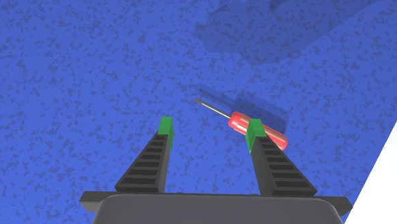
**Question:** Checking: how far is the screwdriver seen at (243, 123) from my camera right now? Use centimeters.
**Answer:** 21.5 centimetres

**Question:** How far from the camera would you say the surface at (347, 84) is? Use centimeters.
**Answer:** 24.6 centimetres

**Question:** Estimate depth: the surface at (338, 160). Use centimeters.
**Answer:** 23.1 centimetres

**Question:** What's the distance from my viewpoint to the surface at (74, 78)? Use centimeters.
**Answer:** 24.1 centimetres

